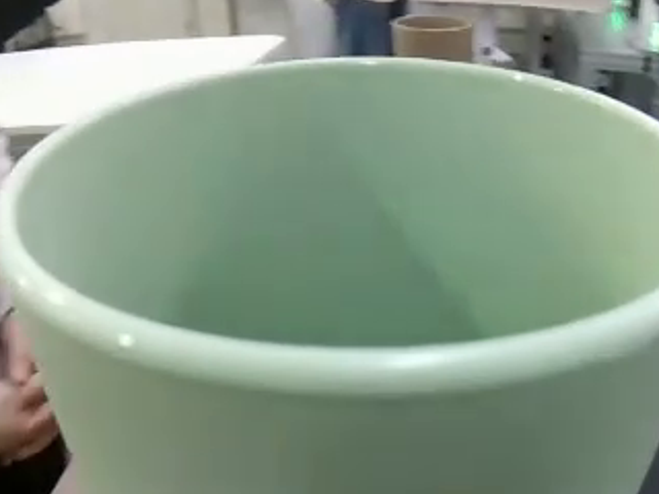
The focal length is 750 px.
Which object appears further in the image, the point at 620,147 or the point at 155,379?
the point at 620,147

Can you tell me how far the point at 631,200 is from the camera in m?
0.086

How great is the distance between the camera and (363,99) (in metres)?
0.107

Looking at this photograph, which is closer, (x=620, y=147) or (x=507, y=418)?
(x=507, y=418)

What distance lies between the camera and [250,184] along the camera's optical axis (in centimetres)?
10.7

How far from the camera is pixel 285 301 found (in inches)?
4.58

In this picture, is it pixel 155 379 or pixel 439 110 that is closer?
pixel 155 379

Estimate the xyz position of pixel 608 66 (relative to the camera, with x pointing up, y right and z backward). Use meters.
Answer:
(0.561, 0.840, -2.121)

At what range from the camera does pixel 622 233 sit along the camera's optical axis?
8.9 cm

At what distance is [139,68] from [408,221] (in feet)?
4.518

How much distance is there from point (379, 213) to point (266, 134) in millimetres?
21

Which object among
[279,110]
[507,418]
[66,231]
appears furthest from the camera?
[279,110]

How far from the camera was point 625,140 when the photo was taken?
3.43 inches

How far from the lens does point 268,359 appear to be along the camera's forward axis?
50 mm

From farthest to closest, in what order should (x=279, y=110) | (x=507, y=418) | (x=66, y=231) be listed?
1. (x=279, y=110)
2. (x=66, y=231)
3. (x=507, y=418)

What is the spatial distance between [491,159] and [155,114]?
47mm

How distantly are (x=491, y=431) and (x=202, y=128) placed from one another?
0.210 ft

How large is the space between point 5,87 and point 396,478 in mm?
1520

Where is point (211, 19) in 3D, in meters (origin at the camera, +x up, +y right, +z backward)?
(1.245, -0.639, -3.908)

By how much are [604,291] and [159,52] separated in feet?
4.936

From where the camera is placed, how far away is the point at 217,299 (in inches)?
4.32

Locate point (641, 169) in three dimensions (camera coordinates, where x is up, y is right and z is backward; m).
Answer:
(0.010, 0.037, -0.084)

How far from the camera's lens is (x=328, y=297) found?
11.8cm
